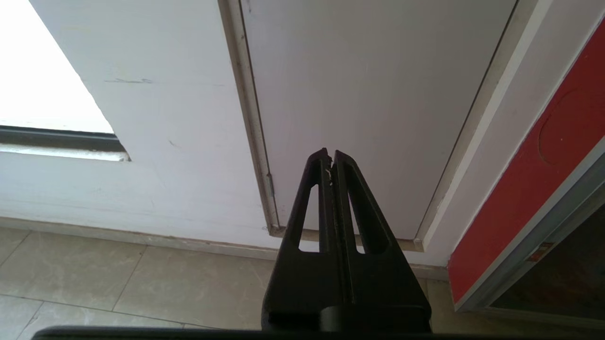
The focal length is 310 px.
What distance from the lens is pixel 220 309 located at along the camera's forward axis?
3.830 ft

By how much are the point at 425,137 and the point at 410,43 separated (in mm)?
255

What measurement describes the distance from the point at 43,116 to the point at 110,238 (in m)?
0.610

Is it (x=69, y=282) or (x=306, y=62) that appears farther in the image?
(x=69, y=282)

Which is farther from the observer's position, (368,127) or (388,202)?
(388,202)

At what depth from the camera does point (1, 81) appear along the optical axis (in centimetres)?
92.5

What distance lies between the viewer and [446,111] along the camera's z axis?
0.735 m

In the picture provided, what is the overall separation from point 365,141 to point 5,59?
102.8 centimetres

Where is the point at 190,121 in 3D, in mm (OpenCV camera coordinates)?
(-312, -142, 833)

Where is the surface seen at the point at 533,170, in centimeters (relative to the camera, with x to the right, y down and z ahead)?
(49.4, -0.8, 66.9)

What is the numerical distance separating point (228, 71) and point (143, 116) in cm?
31.0

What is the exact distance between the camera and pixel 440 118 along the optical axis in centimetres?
75.0

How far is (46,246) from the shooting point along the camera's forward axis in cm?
138.9

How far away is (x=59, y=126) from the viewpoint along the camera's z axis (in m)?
1.028

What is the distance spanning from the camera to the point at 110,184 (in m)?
1.107

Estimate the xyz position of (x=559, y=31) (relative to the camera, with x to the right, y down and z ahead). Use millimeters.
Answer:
(449, -252, 547)

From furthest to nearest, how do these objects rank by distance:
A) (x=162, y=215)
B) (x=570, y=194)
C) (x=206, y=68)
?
1. (x=162, y=215)
2. (x=206, y=68)
3. (x=570, y=194)

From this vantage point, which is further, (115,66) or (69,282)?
(69,282)

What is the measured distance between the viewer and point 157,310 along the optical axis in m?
1.178

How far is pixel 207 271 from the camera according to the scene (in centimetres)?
126.4

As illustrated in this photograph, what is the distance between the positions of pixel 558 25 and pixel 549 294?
73.5 centimetres

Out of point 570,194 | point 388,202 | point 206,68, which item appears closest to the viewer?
point 570,194

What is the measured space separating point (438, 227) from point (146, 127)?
0.939 meters
